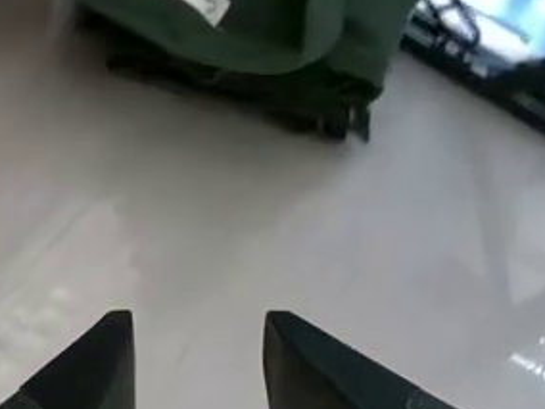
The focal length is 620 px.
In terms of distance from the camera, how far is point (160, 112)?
45.6 cm

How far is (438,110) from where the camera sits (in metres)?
0.634

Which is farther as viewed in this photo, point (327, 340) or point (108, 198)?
point (108, 198)

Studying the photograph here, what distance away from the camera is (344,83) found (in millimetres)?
476

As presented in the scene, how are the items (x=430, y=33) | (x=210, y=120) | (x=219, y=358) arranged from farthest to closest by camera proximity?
1. (x=430, y=33)
2. (x=210, y=120)
3. (x=219, y=358)

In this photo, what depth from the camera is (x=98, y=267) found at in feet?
1.130

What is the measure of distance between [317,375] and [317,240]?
0.362 m

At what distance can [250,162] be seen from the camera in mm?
464

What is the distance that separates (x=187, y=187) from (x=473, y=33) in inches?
16.12

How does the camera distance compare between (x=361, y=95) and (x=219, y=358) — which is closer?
(x=219, y=358)

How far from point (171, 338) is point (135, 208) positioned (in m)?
0.092

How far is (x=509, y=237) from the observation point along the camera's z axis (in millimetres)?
546

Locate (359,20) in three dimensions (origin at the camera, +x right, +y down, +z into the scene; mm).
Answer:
(56, -124, 446)

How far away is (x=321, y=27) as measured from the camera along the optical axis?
417 millimetres

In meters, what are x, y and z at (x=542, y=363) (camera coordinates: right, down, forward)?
(0.179, 0.109, 0.463)

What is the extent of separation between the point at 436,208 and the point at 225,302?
227 mm

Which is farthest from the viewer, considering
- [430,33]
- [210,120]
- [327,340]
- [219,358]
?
[430,33]

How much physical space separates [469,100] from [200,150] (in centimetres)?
33.9

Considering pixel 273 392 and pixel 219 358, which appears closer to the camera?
pixel 273 392

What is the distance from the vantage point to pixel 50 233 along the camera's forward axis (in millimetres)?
344

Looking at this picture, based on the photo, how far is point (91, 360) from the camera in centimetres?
8.0

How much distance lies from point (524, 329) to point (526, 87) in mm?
290

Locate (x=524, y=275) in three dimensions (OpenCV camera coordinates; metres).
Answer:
(0.188, 0.055, 0.521)
